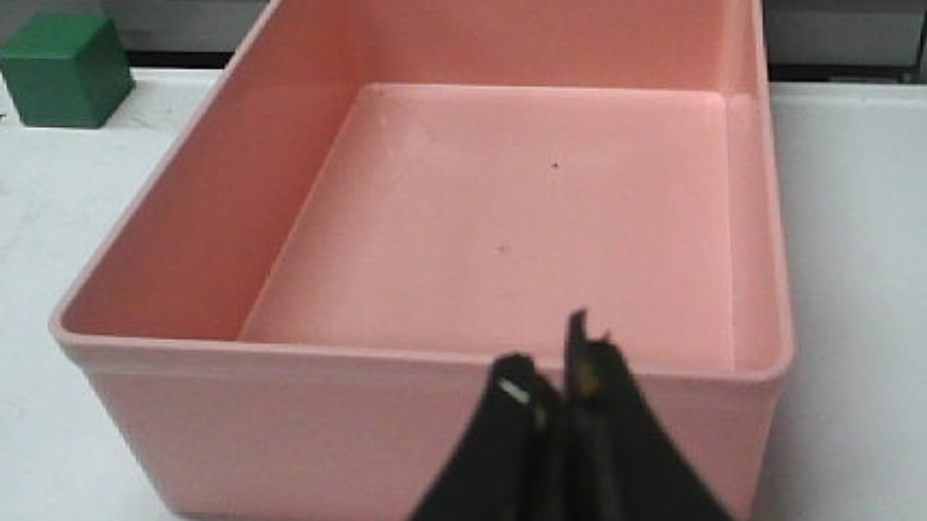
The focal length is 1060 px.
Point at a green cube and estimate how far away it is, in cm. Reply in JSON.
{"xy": [63, 68], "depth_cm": 60.9}
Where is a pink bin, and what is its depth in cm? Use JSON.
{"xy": [472, 135], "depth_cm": 60.2}
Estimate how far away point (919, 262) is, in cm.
51.0
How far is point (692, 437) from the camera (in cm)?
34.6
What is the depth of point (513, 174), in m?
0.572
